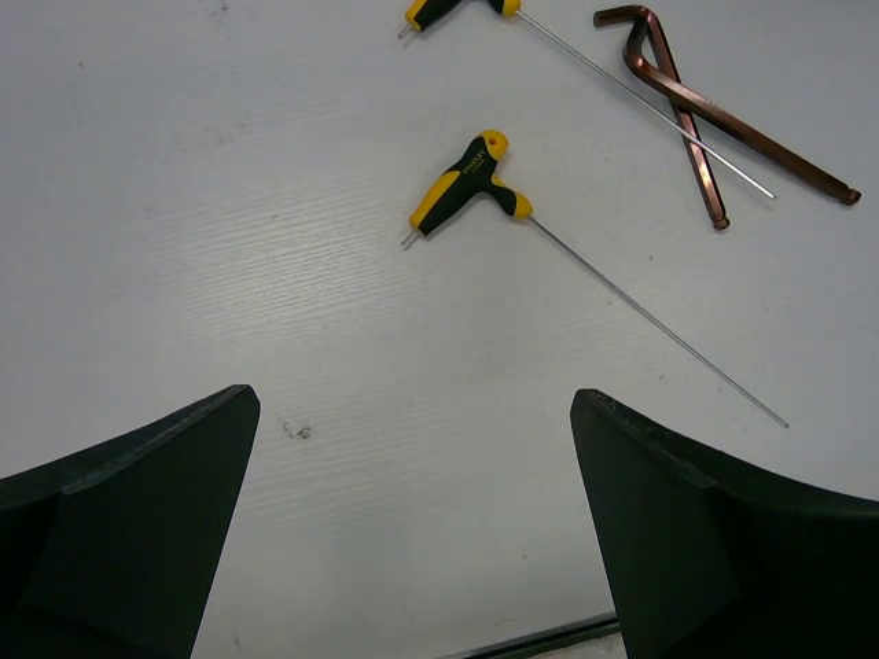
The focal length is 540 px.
| the yellow-black T-handle located at (471,177) left-right relation to gripper | right |
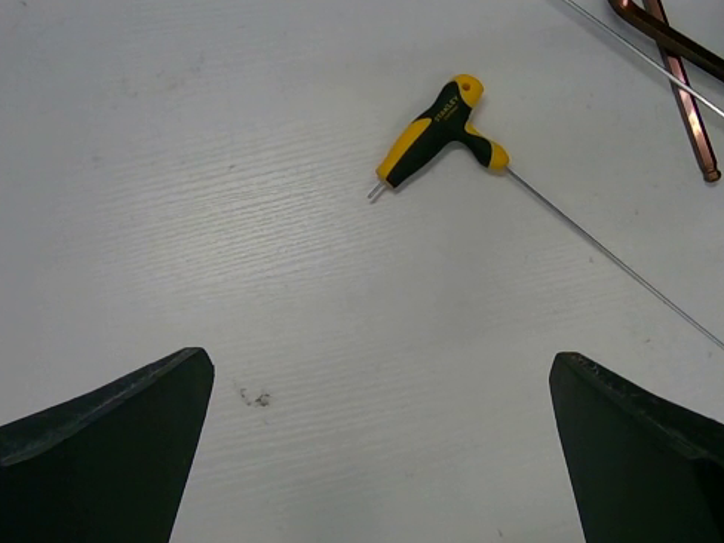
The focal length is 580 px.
| the yellow-black T-handle located at (442,125) left-right relation to gripper | right |
